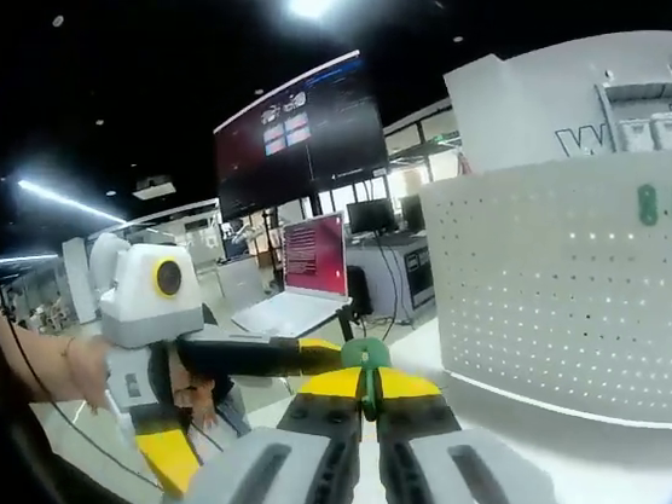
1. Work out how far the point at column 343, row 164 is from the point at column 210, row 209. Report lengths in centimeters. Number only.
585.3
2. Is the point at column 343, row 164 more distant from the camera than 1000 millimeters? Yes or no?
no
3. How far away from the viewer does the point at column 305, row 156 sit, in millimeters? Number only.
635
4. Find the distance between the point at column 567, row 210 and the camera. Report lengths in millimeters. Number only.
198
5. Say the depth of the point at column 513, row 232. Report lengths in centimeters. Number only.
27.2
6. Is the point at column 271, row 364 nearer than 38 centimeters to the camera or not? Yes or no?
yes
